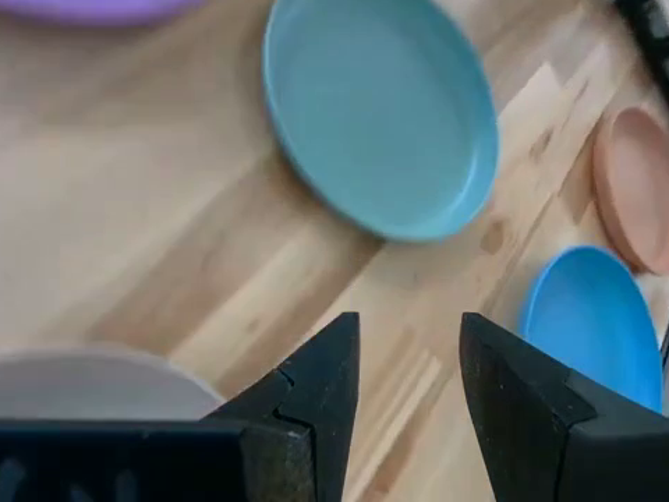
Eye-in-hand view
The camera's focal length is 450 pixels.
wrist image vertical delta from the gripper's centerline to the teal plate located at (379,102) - 2 in up
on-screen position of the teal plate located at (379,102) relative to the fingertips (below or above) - above
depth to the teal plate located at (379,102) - 12 in
